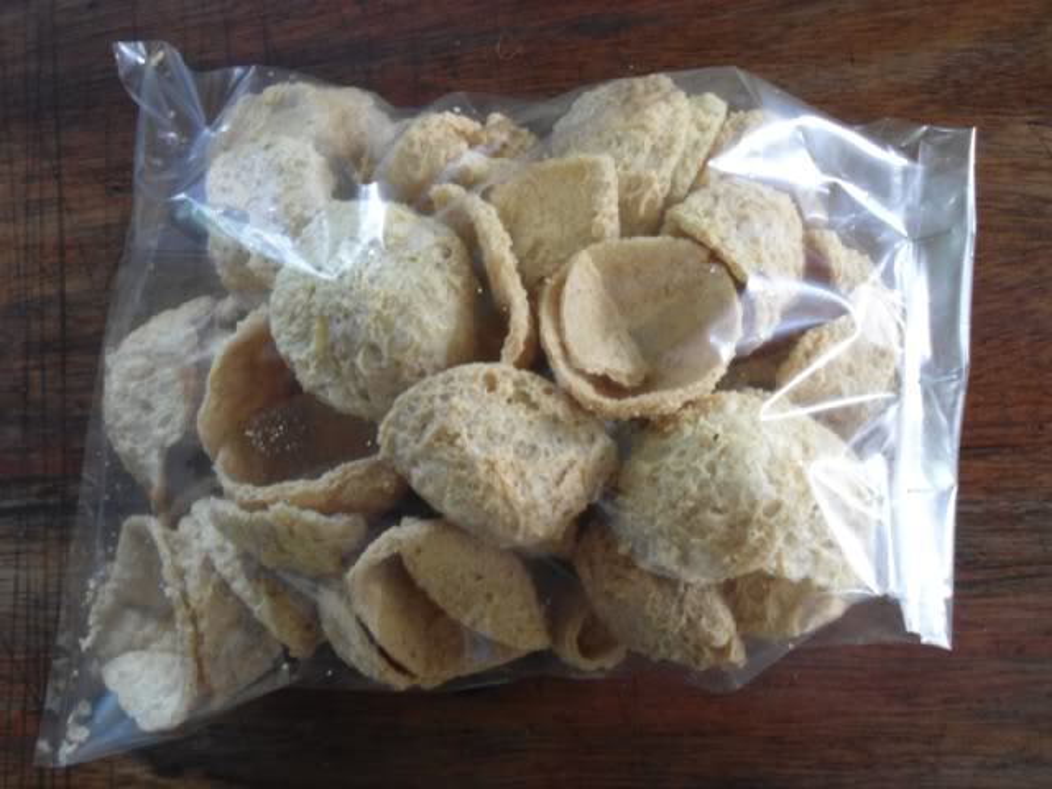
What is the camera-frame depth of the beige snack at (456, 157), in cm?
33.2
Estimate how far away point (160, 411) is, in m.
0.309
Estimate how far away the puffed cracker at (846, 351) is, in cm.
38.4
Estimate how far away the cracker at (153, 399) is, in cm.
32.4
